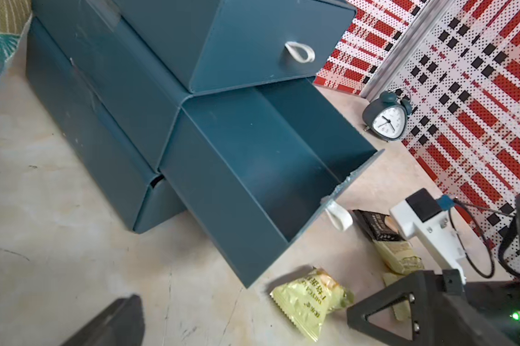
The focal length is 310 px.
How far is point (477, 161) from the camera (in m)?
0.706
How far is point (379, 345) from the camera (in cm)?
33.3
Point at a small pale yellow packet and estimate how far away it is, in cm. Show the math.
Location: (309, 296)
Endpoints: (290, 319), (331, 277)
Size in the image = sqrt((331 - 290)^2 + (319 - 277)^2) = 59 px
Real size ≈ 5.7 cm
Distance = focal length * real size / size in the image = 310 * 5.7 / 59 = 29.9 cm
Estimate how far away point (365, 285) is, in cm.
38.2
